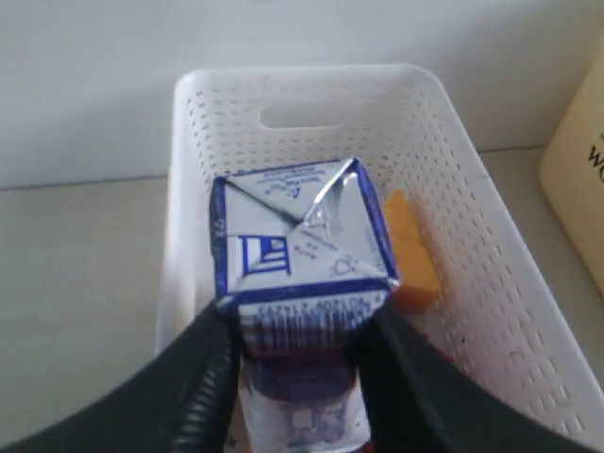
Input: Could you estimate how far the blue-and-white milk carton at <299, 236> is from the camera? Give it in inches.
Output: About 3.9 inches.
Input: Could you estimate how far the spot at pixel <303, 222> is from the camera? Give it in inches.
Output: About 4.0 inches.
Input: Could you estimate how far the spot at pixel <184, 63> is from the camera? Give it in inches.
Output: About 10.1 inches.
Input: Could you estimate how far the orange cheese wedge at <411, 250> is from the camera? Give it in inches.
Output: About 9.9 inches.
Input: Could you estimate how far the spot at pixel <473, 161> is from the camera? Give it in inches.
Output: About 8.6 inches.
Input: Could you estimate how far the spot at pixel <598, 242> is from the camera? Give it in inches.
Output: About 10.5 inches.
